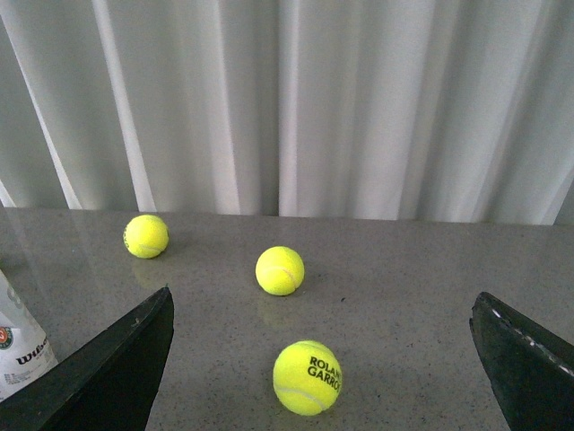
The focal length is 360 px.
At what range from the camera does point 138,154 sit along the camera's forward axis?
2.081ft

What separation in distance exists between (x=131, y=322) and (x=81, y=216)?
2.342 feet

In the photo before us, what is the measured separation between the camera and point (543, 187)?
2.187ft

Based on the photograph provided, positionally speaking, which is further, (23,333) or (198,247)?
(198,247)

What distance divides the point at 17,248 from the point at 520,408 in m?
0.73

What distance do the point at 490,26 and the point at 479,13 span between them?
0.03 metres

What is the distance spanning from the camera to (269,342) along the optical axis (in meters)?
0.43

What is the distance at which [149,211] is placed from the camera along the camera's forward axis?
71.1 cm

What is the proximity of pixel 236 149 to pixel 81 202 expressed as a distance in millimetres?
338

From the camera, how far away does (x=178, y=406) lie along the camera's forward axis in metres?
0.36

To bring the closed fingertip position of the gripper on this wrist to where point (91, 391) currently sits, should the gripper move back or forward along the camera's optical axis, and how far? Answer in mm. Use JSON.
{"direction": "back", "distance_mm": 34}

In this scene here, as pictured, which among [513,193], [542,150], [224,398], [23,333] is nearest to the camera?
[23,333]

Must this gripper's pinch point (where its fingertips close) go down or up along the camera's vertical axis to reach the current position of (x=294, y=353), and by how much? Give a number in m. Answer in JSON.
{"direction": "down", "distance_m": 0.106}

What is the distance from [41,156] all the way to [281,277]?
544 mm

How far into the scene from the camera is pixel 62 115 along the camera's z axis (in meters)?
0.61

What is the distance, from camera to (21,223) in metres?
0.67

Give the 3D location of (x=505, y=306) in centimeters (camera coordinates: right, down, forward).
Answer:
(5.5, 2.2, 8.9)

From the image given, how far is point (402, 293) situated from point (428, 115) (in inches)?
12.48

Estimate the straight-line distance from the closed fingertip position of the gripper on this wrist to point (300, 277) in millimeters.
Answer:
396

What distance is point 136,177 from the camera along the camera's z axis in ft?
2.18

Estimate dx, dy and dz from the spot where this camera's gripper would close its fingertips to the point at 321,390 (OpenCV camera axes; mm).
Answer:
(23, 133, 225)

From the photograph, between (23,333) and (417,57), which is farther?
(417,57)

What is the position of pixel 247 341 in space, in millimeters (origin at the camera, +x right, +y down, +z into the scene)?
(-48, 148, 435)

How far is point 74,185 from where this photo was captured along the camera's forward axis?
2.230 ft

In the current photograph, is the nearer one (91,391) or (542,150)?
(91,391)

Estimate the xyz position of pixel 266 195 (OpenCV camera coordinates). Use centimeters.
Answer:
(-4.1, -4.9, 71.7)

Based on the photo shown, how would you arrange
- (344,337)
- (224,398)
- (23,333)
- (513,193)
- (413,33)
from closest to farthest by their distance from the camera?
(23,333), (224,398), (344,337), (413,33), (513,193)
